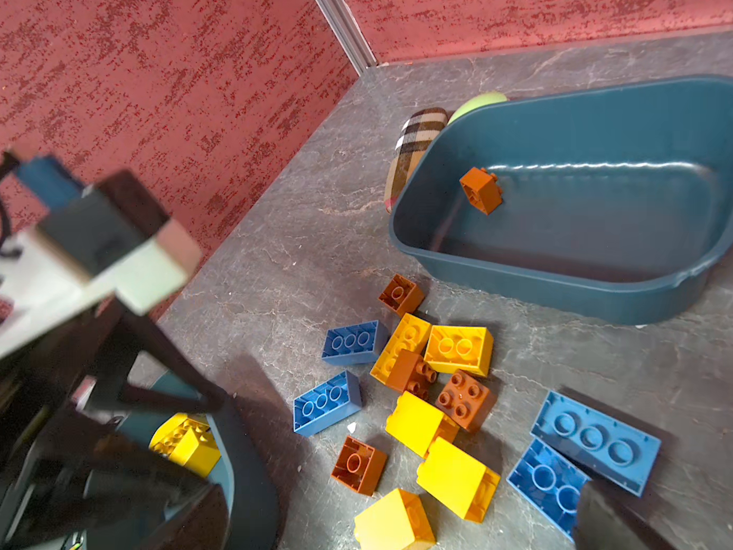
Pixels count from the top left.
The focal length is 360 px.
Wedging a spacer between the yellow brick at (456, 478) and the blue lego at (604, 445), should it be placed just left or right of the yellow brick at (456, 478) in the image?
Right.
Which direction, right or left in the image, do you nudge the blue lego at (604, 445) to move it farther from the yellow brick at (456, 478)?
Right.
Suppose a hand presses on the camera-view left side of the blue brick at (544, 476) and shoves it sideways; will the blue brick at (544, 476) go toward the gripper or away from the gripper?
Away from the gripper.
